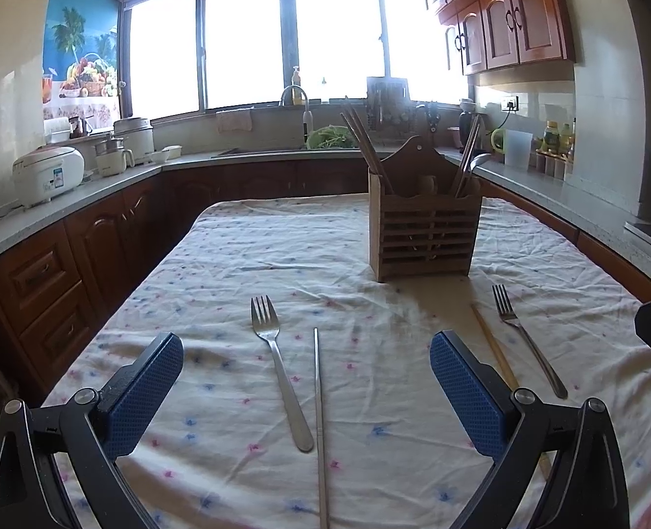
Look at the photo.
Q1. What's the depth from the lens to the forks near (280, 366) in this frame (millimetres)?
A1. About 265 mm

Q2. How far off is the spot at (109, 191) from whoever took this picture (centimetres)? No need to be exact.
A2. About 96 cm

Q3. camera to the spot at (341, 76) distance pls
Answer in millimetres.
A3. About 1786 mm

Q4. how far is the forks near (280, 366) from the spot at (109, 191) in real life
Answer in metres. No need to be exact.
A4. About 1.14 m

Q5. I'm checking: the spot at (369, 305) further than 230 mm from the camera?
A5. Yes

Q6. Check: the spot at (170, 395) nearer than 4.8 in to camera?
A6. No

